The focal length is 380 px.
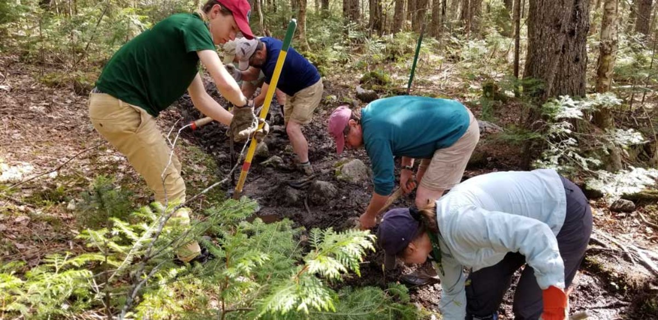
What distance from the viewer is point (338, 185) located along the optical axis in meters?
5.01

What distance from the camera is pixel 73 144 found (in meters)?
4.77

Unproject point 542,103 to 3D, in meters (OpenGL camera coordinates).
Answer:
(2.77, 0.73, -4.89)

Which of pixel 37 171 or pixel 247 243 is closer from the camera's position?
pixel 247 243

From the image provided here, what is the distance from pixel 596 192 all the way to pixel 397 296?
112 inches

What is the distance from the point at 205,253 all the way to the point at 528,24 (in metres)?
5.76

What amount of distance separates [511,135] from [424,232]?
119 inches

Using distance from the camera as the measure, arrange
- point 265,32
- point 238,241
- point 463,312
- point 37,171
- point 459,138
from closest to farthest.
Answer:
1. point 238,241
2. point 463,312
3. point 459,138
4. point 37,171
5. point 265,32

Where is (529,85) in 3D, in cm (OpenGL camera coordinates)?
(267, 99, -502)

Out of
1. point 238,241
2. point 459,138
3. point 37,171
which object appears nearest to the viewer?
point 238,241

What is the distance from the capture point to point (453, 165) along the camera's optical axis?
3.49 metres

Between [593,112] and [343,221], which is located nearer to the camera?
[343,221]

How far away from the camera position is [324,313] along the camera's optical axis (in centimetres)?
203

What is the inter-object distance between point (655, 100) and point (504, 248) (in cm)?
622

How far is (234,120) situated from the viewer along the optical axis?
9.80 feet

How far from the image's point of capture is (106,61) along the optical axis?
7352 millimetres

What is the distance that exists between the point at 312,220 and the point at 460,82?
5527 mm

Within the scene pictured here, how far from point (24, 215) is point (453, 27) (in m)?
14.5

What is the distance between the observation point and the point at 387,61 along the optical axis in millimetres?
9906

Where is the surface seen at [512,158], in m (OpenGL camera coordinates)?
(2.55, 0.02, -5.25)

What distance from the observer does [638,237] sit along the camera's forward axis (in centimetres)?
380

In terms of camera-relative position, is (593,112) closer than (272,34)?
Yes

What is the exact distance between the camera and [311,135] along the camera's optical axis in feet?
21.4
